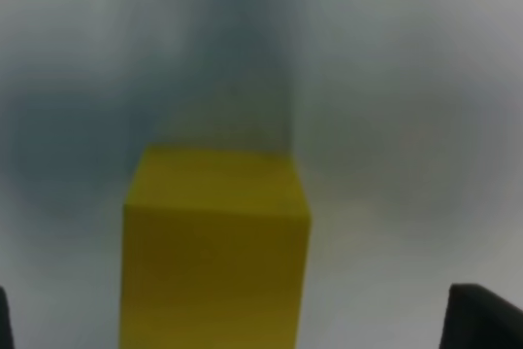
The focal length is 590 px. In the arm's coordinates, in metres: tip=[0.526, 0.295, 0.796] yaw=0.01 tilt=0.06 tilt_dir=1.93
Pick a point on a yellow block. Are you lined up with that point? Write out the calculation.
Yellow block: at (216, 221)
Going straight down, the gripper lands at: (234, 298)
Offset right in the picture ~ -0.004 m
Offset up in the picture ~ 0.018 m
Picture right, in the arm's axes = (cos(yaw), sin(yaw)) = (cos(0.01), sin(0.01)) = (1.000, 0.010)
Picture up, in the arm's axes = (-sin(yaw), cos(yaw)) = (-0.010, 1.000)
Move = offset right * picture right + offset up * picture up = -0.004 * (1.000, 0.010) + 0.018 * (-0.010, 1.000) = (-0.004, 0.018) m
Goal = tip + move = (0.526, 0.295) + (-0.004, 0.018) = (0.522, 0.313) m
Length of the move = sqrt((-0.004)**2 + 0.018**2) = 0.018 m
Lined up (within 0.02 m)? 0.018 < 0.02, so yes
